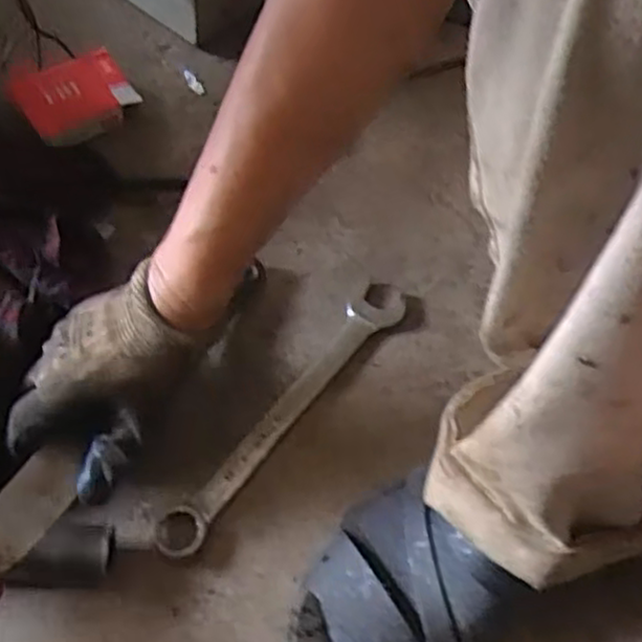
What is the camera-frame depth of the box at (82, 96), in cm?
67.1
